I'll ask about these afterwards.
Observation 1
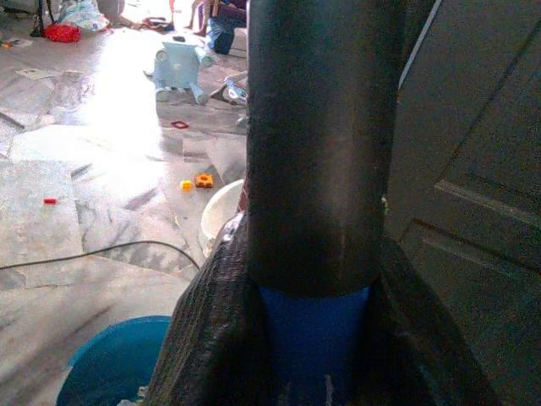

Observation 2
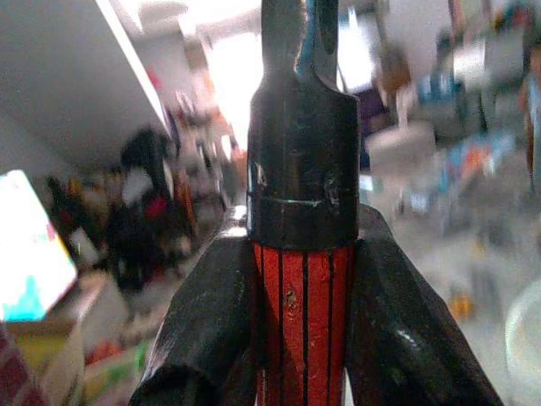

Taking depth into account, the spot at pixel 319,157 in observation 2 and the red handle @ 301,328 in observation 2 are 1.3 inches apart.
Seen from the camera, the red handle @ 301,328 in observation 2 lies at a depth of 2.8 inches.
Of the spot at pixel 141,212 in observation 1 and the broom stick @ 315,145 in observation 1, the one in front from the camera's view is the broom stick @ 315,145 in observation 1.
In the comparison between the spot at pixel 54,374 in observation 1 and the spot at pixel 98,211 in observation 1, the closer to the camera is the spot at pixel 54,374 in observation 1.
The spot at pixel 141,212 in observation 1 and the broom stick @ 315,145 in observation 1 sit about 48.4 inches from each other.
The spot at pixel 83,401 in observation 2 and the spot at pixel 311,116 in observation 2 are 41.1 inches apart.
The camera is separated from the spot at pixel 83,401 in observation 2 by 34.0 inches.
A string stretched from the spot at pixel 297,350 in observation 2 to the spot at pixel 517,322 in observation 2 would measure 45.4 inches.
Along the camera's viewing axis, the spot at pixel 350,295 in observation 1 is 2.4 inches out.
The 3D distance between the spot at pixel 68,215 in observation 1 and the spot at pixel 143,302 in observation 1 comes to 16.5 inches.
